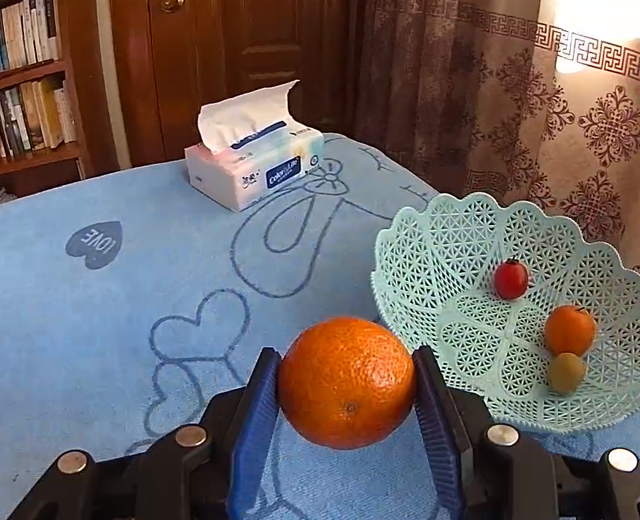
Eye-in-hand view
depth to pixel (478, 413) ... 9 centimeters
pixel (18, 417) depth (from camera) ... 21 centimeters
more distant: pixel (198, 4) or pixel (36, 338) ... pixel (198, 4)
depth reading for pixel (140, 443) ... 21 centimeters
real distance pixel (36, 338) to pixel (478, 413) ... 31 centimeters
